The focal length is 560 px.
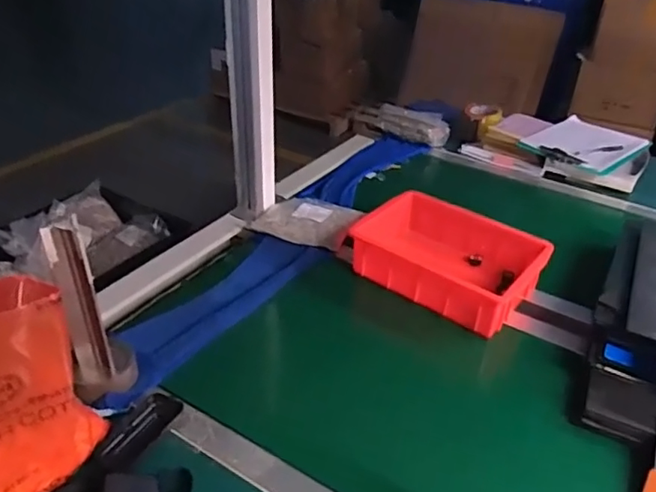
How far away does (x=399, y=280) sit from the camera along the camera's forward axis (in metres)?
0.91

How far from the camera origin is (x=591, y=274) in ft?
3.41

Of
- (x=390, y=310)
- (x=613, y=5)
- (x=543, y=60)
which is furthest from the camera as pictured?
(x=543, y=60)

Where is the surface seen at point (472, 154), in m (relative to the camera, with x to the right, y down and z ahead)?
(0.353, -0.224, 1.362)

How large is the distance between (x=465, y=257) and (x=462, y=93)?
1.72 meters

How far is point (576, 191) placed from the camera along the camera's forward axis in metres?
1.27

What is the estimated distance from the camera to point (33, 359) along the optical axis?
0.54 meters

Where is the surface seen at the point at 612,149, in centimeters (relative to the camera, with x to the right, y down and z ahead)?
(67.1, -22.7, 130.9)

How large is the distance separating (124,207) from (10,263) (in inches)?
10.49

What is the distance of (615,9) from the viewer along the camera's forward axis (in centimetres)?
216.2

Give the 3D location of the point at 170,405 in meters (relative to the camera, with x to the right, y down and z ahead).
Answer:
(-0.196, 0.199, 0.706)

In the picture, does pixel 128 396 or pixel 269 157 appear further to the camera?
pixel 269 157

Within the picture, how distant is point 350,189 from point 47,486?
800mm

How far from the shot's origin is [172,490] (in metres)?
0.64

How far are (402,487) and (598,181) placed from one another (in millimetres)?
772

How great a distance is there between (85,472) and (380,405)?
0.57 metres

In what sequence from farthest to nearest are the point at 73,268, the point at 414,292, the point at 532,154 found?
the point at 532,154 → the point at 414,292 → the point at 73,268

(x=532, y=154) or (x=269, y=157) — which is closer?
(x=269, y=157)

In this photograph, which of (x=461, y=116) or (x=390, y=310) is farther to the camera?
(x=461, y=116)

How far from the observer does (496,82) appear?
246.5cm

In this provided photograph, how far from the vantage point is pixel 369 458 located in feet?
3.48

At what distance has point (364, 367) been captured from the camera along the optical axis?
42.03 inches

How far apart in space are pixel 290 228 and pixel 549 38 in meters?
1.88
